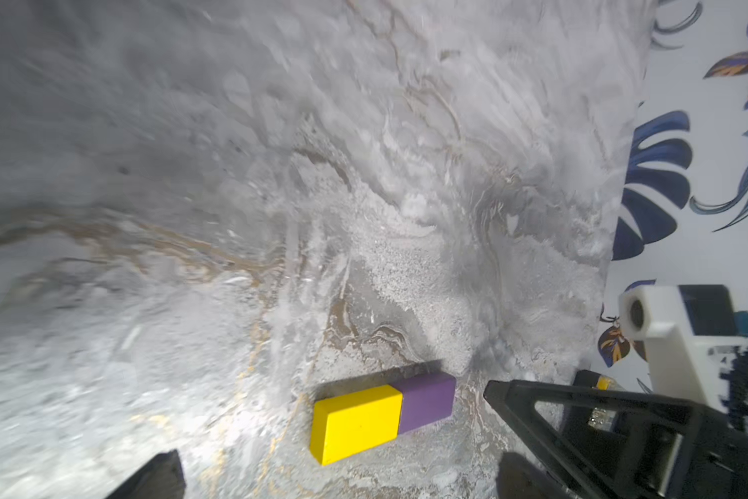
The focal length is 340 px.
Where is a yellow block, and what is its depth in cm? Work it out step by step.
Pixel: (354, 419)
Edge pixels: (349, 393), (362, 450)
Size in the image = sqrt((362 - 349)**2 + (450 - 393)**2) = 58 px
Real size ~ 3.4 cm
Distance = focal length * real size / size in the image = 340 * 3.4 / 58 = 19.9 cm
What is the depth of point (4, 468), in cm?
11.6
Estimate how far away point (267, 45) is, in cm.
14.7
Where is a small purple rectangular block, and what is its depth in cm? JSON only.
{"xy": [428, 392], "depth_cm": 23.2}
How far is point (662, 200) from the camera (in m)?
0.49
